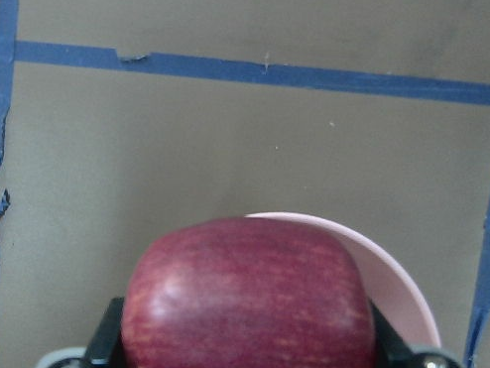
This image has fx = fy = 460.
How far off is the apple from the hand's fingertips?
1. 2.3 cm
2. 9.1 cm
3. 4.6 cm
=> 3
